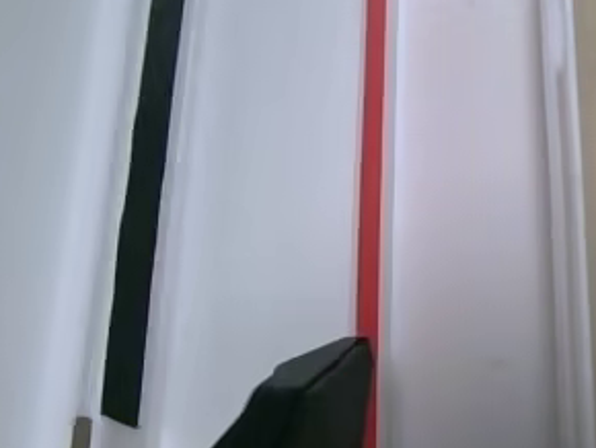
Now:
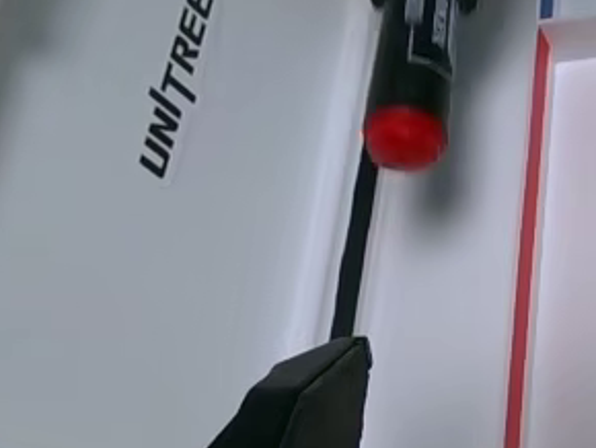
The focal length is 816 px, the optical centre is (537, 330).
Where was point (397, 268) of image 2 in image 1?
[202, 233]
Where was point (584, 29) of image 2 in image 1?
out of view
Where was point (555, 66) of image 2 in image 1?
out of view
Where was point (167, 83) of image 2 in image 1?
out of view
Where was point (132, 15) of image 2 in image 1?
out of view
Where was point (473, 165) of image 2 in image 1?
[297, 92]
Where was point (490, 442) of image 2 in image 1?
out of view
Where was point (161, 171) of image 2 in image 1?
out of view
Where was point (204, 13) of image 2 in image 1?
out of view
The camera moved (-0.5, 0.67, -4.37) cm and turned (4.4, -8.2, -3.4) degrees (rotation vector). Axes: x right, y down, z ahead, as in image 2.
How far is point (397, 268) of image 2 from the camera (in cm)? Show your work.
In image 1: (202, 233)
Lens distortion: small
Without the rotation = (202, 233) rotated by (-4.4, 8.2, 3.4) degrees = (338, 284)
Disparity in x = 338 − 397 = -59 px
Pixels from centre = 338 − 537 = -199 px
Depth = (focal length × move right − pixels from centre × move ahead) ÷ disparity = (816 × (-0.5) − (-199) × (-4.37)) ÷ (-59) = (-408 − 869.63) ÷ (-59) = -1277.63 ÷ (-59) = 21.7 cm
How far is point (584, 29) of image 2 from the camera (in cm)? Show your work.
In image 1: out of view, so can't triangulate
Depth by eye ≈ 22.2 cm
